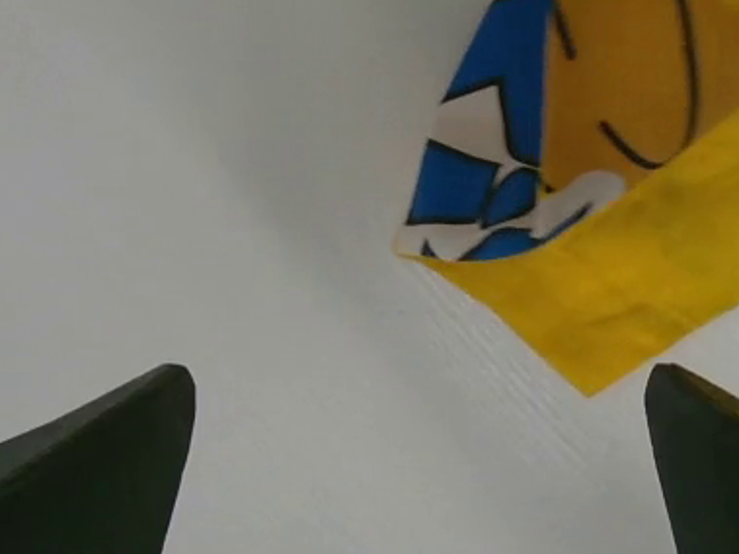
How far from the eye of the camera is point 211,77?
9.55 inches

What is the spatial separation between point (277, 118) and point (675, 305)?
13.2cm

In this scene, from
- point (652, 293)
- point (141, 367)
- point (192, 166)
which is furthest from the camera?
point (141, 367)

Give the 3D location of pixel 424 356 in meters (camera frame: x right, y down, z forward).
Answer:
(0.019, 0.027, 0.261)

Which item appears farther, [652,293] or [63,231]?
[63,231]

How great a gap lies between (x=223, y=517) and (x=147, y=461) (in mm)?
244

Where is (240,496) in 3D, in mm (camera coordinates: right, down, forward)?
(-56, 97, 343)

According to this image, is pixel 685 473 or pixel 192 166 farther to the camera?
pixel 192 166

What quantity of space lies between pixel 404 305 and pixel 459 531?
102mm

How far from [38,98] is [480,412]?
0.625ft

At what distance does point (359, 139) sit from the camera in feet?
0.758

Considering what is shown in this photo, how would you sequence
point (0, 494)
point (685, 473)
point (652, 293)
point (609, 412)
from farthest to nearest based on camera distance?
point (609, 412) → point (652, 293) → point (685, 473) → point (0, 494)

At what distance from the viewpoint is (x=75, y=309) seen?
32.7cm

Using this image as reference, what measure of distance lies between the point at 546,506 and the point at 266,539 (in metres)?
0.140

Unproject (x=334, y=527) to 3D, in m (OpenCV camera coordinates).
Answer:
(-0.014, 0.106, 0.327)

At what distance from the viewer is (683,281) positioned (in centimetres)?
21.0

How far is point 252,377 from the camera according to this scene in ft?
0.991

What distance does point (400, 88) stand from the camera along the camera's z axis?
21.7 centimetres

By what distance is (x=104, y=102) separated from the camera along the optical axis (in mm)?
266

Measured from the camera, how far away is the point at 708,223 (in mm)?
198

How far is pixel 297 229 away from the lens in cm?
25.7

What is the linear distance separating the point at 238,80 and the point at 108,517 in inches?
6.21
